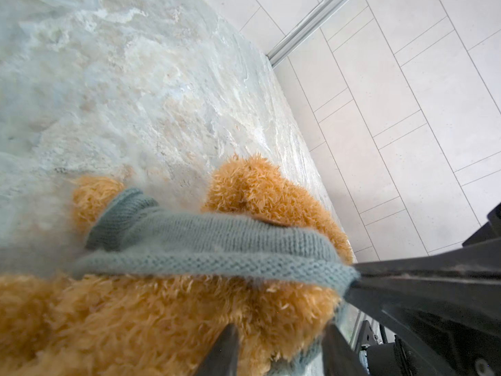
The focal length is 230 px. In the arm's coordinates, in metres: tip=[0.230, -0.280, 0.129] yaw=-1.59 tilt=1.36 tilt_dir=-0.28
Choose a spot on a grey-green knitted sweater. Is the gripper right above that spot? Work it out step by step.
Grey-green knitted sweater: at (129, 224)
Going straight down, the gripper lands at: (277, 335)
Gap right in the image ~ -0.051 m
Gap up in the image ~ 0.062 m
Image right, in the arm's axes = (cos(yaw), sin(yaw)) = (cos(-1.59), sin(-1.59)) = (-0.019, -1.000)
Image up, in the arm's axes = (-sin(yaw), cos(yaw)) = (1.000, -0.019)
Move = gap right * image right + gap up * image up = -0.051 * (-0.019, -1.000) + 0.062 * (1.000, -0.019) = (0.063, 0.050) m
Goal = tip + move = (0.230, -0.280) + (0.063, 0.050) = (0.293, -0.230) m
Length of the move = sqrt(0.063**2 + 0.050**2) = 0.080 m
Lined up (within 0.02 m)? 0.080 >= 0.02, so no
